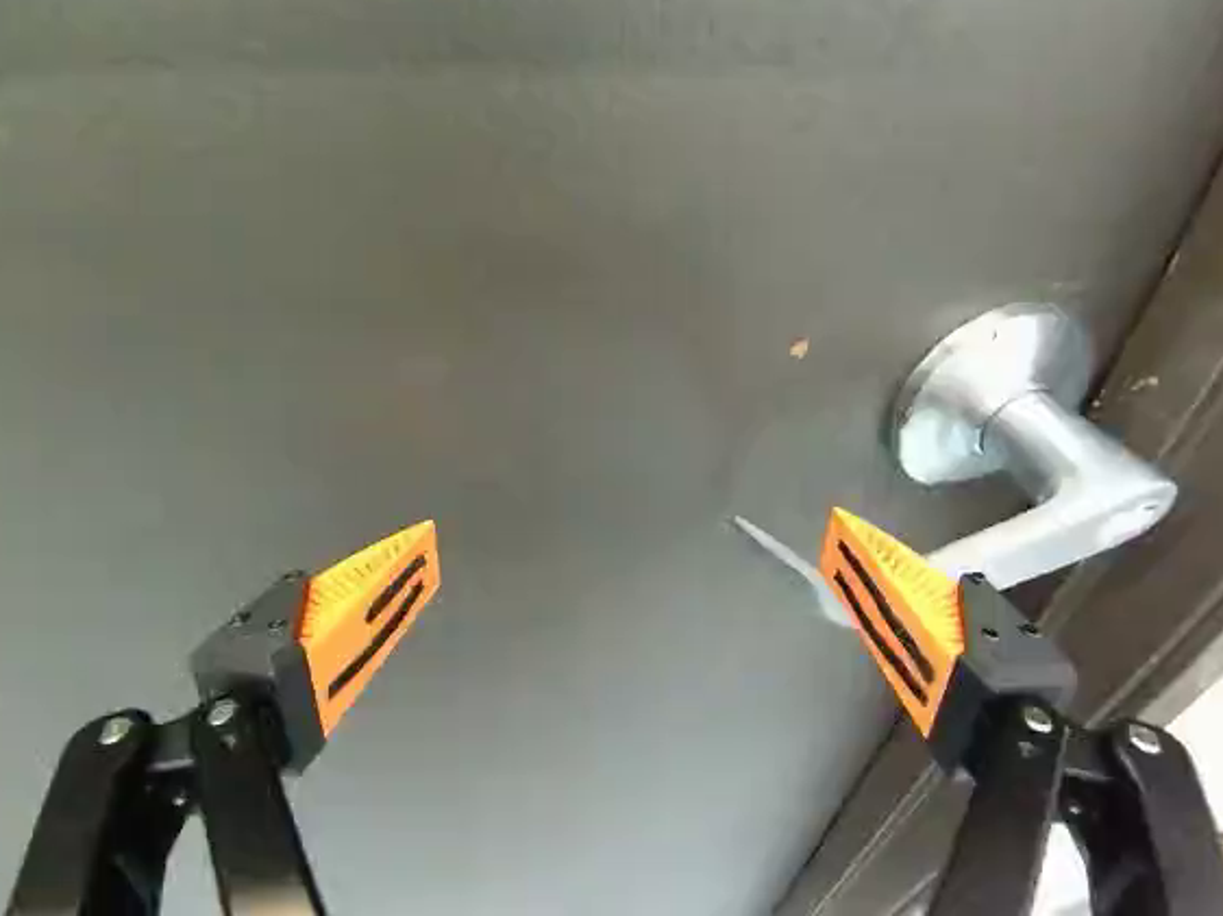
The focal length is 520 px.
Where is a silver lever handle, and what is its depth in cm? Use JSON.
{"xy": [986, 405], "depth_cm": 20.4}
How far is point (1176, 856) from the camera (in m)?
0.078
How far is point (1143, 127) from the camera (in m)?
0.168
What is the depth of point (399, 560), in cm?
15.7
